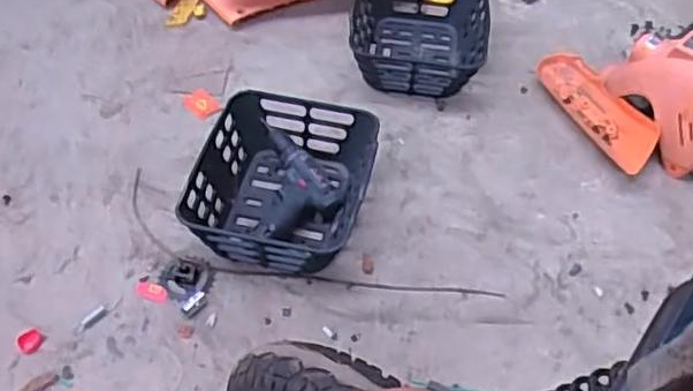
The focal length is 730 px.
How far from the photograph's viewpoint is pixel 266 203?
1.30m

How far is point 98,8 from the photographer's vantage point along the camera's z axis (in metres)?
1.74

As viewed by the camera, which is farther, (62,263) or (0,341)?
(62,263)

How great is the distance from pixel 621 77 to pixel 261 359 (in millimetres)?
1093

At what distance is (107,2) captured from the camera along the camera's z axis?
1.75 m

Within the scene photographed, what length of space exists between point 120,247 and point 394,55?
748 mm

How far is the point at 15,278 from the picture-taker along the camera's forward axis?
1172mm

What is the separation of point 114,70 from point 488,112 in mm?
814

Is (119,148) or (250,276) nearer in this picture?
(250,276)

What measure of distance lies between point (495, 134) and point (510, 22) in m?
0.42

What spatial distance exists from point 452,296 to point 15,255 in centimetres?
72.4

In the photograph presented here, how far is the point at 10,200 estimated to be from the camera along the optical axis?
1302 mm

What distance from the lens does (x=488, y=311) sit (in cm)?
117.1

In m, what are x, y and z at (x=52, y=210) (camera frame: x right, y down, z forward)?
(-0.523, 0.027, 1.289)

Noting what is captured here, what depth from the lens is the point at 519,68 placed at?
1631mm

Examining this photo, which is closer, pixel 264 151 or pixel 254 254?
pixel 254 254

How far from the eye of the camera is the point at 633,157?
1407 millimetres

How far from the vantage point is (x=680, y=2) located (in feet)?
6.13

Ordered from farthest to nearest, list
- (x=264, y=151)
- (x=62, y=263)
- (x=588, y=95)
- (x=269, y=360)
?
1. (x=588, y=95)
2. (x=264, y=151)
3. (x=62, y=263)
4. (x=269, y=360)

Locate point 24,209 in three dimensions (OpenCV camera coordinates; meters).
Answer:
(-0.572, 0.025, 1.288)

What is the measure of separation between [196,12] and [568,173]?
36.40 inches

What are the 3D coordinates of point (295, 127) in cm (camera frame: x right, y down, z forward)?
(-9.7, -12.9, 137.5)

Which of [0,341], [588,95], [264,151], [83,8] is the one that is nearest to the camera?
[0,341]
